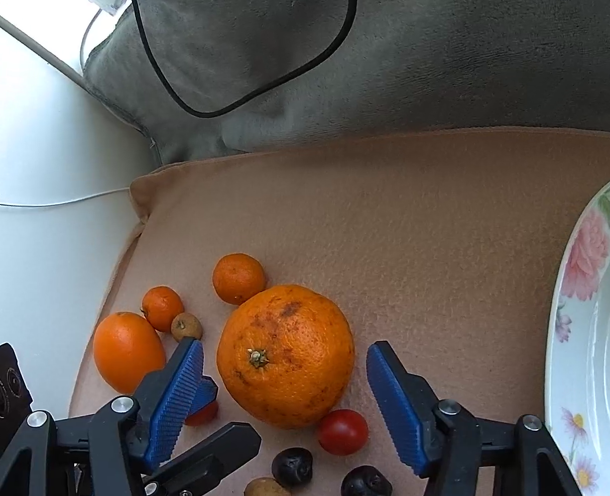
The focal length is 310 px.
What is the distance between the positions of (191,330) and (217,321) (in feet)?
0.072

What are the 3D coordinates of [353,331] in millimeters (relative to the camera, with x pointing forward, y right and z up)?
(165, 27, -46)

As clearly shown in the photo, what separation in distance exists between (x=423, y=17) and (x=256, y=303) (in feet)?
0.517

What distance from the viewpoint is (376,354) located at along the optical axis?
10.1 cm

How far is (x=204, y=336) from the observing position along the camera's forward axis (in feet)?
0.740

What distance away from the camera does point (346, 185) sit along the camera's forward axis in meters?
0.214

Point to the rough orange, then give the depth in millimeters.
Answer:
(285, 355), 124 millimeters

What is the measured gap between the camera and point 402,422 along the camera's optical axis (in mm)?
72

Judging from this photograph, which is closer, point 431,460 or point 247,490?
point 431,460

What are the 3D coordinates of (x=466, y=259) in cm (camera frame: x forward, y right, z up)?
(14.8, 8.6, -0.5)

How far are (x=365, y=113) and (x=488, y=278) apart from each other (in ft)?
0.385

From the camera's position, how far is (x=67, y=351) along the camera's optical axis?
29.5 cm

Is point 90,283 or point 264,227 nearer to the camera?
point 264,227

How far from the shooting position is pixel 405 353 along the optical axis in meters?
0.144

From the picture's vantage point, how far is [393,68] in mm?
135

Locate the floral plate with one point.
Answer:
[581, 269]

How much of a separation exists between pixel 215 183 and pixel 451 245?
0.242 metres

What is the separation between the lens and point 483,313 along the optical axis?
0.131 meters

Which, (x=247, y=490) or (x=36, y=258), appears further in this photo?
(x=36, y=258)
